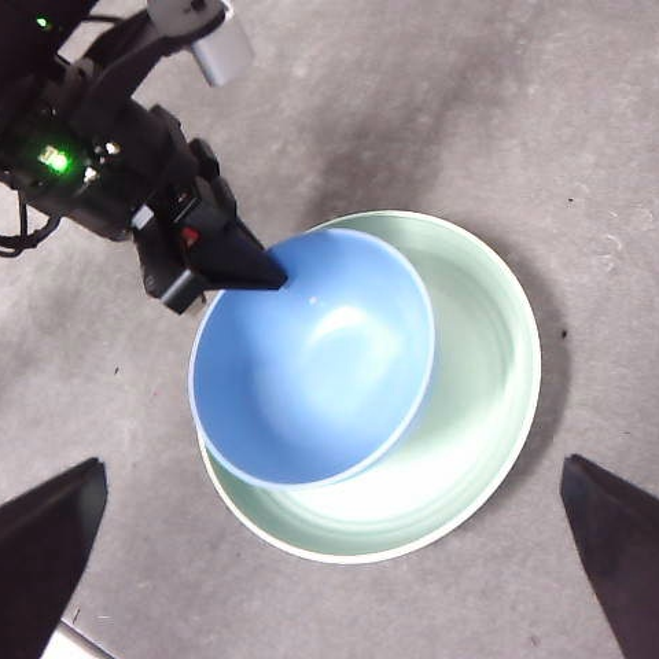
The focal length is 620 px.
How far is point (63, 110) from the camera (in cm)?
25.6
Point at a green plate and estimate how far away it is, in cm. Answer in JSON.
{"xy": [394, 508], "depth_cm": 32.6}
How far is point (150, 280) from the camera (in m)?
0.298
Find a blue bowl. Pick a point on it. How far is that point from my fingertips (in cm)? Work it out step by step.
Where the fingertips would meet: at (338, 476), depth ≈ 12.3 cm
Blue bowl: at (309, 371), depth ≈ 36.6 cm
Ahead = object depth - fingertip depth = 36.6 - 12.3 = 24.3 cm
Right of the fingertips ≈ -1.5 cm
Down from the fingertips ≈ -0.4 cm
Total distance = √(ahead² + right² + down²) = √(24.3² + (-1.5)² + (-0.4)²) = 24.3 cm
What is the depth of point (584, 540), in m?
0.111
